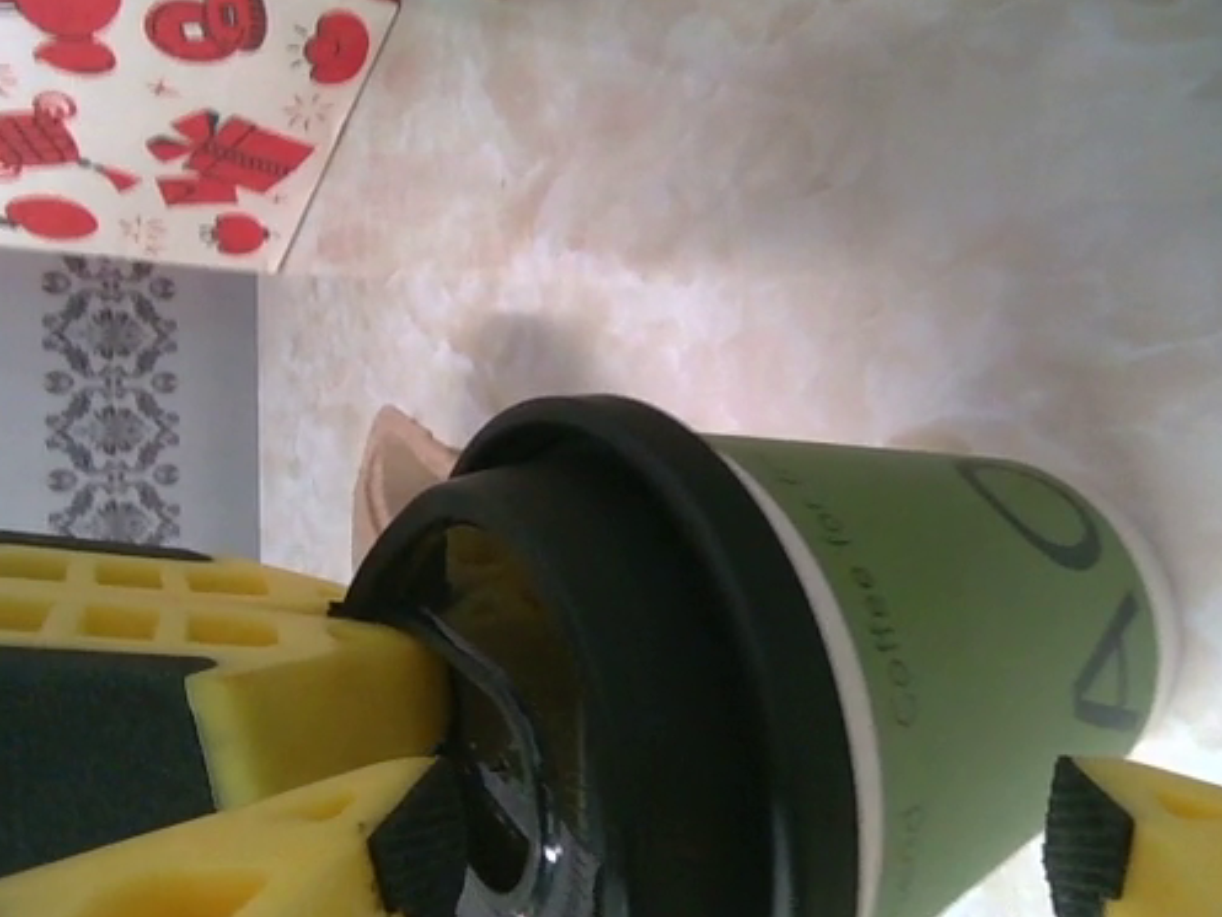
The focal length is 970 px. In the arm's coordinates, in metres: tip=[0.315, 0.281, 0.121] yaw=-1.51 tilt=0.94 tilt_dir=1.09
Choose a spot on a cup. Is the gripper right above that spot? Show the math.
Cup: at (780, 682)
Where the gripper would land: (824, 782)
Offset right in the image ≈ -0.004 m
Offset up in the image ≈ 0.009 m
Image right, in the arm's axes = (cos(yaw), sin(yaw)) = (cos(-1.51), sin(-1.51)) = (0.061, -0.998)
Image up, in the arm's axes = (-sin(yaw), cos(yaw)) = (0.998, 0.061)
Move = offset right × image right + offset up × image up = -0.004 × (0.061, -0.998) + 0.009 × (0.998, 0.061) = (0.009, 0.005) m
New position = tip + move = (0.315, 0.281) + (0.009, 0.005) = (0.324, 0.286) m
Length of the move = √(0.009² + 0.005²) = 0.010 m
Lined up (within 0.02 m)? 0.010 < 0.02, so yes
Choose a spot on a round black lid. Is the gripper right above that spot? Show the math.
Round black lid: at (647, 748)
Where the gripper would land: (824, 782)
Offset right in the image ≈ -0.011 m
Offset up in the image ≈ 0.004 m
Image right, in the arm's axes = (cos(yaw), sin(yaw)) = (cos(-1.51), sin(-1.51)) = (0.061, -0.998)
Image up, in the arm's axes = (-sin(yaw), cos(yaw)) = (0.998, 0.061)
Move = offset right × image right + offset up × image up = -0.011 × (0.061, -0.998) + 0.004 × (0.998, 0.061) = (0.003, 0.011) m
New position = tip + move = (0.315, 0.281) + (0.003, 0.011) = (0.318, 0.292) m
Length of the move = √(0.003² + 0.011²) = 0.011 m
Lined up (within 0.02 m)? 0.011 < 0.02, so yes
